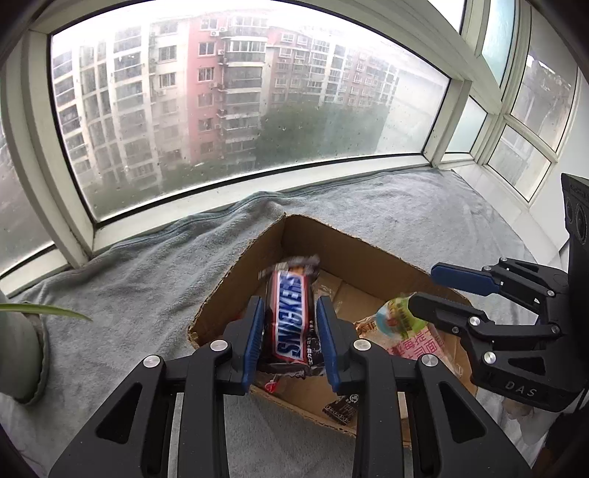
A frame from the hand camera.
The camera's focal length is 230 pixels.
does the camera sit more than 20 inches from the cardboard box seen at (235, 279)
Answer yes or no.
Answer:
No
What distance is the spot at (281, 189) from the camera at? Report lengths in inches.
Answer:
Approx. 13.9 inches
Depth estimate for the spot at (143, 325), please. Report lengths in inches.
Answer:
Approx. 7.5 inches
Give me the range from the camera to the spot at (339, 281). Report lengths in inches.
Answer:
Approx. 10.2 inches
